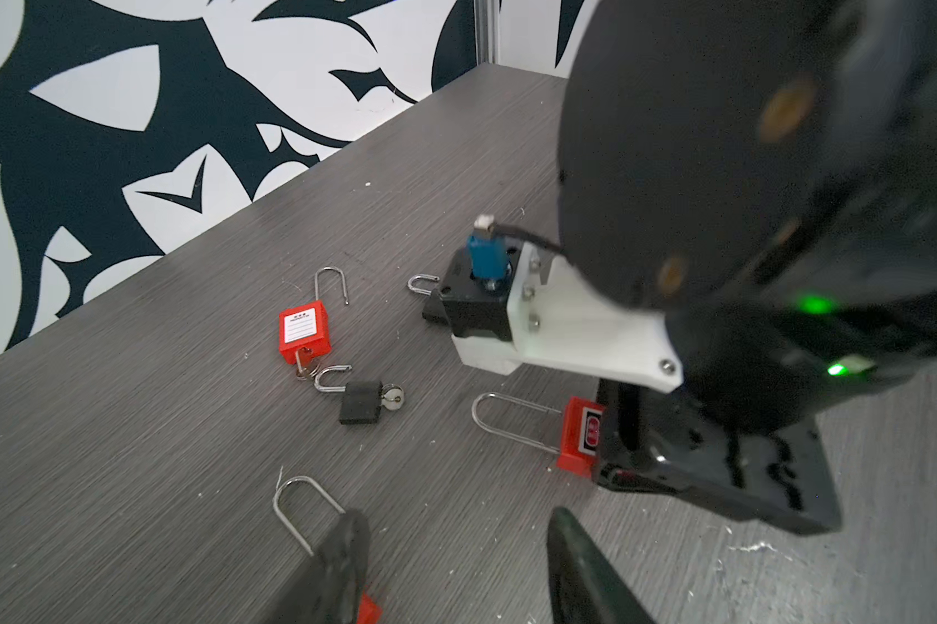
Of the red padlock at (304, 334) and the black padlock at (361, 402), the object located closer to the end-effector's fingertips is the black padlock.
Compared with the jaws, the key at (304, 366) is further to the left in the image.
